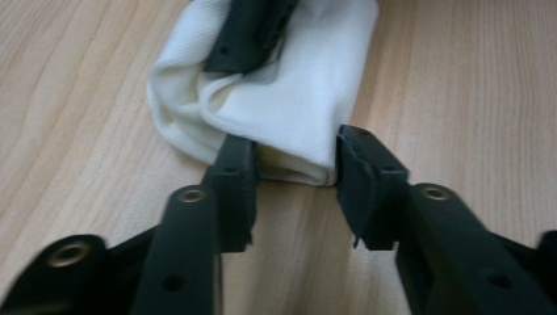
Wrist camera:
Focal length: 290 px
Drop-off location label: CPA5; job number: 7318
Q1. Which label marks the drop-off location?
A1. The drop-off location is labelled CPA5.

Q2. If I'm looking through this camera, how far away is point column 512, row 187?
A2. roughly 11 cm

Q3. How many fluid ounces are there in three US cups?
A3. Three US cups hold 24 US fluid ounces.

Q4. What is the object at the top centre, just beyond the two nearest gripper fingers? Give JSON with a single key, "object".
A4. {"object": "folded white cloth"}

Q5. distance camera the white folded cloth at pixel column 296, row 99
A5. roughly 9 cm

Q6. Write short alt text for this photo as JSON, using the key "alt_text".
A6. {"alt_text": "Black gripper fingers at a folded white cloth on a light wooden surface, with another black tool touching it from above"}

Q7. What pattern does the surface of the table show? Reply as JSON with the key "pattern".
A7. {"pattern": "wood grain"}

